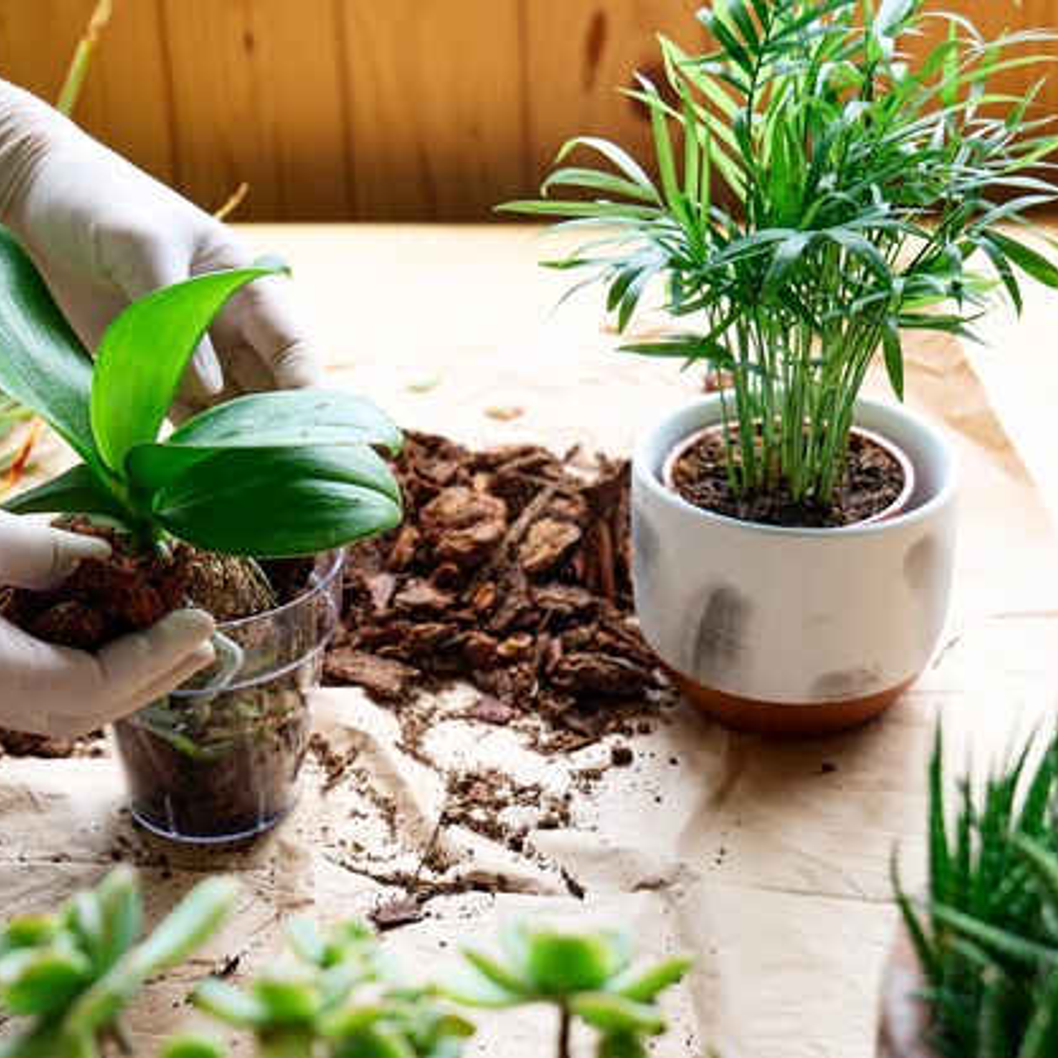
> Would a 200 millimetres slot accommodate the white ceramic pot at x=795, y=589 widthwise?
yep
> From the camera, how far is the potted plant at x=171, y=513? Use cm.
approx. 95.5 centimetres
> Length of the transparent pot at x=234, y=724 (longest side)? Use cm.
approx. 13.2 centimetres
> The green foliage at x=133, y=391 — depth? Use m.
approx. 0.940 metres
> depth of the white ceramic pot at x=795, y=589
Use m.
approx. 1.011 metres
